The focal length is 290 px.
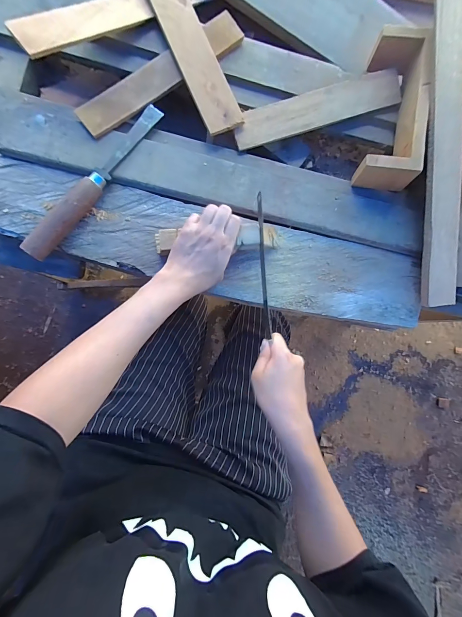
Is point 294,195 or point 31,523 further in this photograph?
point 294,195

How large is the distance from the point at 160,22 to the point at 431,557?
1.826m

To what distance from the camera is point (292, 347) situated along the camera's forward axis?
1118 mm

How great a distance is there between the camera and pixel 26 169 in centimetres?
40.6

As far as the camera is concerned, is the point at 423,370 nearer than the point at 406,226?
No

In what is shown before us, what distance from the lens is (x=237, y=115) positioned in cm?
41.8

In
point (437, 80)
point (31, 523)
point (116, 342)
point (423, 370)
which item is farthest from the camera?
point (423, 370)

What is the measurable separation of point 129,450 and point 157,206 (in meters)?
0.351

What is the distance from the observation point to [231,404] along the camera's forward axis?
1.618ft

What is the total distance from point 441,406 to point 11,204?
1.523 m

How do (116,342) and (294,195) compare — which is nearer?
(116,342)

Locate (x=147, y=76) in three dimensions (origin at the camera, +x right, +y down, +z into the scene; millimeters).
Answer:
(-118, -327, 412)

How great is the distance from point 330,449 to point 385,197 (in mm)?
970

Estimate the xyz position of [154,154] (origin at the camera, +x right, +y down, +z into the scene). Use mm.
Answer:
(-110, -221, 421)

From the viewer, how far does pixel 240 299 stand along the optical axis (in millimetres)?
433

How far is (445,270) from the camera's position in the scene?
430 millimetres

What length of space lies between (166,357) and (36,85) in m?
0.469

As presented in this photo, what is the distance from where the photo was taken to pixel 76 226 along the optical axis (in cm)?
40.8

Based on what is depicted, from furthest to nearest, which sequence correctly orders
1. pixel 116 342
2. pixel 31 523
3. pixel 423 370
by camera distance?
pixel 423 370 > pixel 116 342 > pixel 31 523

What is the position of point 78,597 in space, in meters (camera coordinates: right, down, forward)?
(-0.090, 0.171, 0.173)

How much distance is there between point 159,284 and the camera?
0.347m

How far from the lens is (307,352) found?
1129mm

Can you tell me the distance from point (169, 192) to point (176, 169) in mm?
35
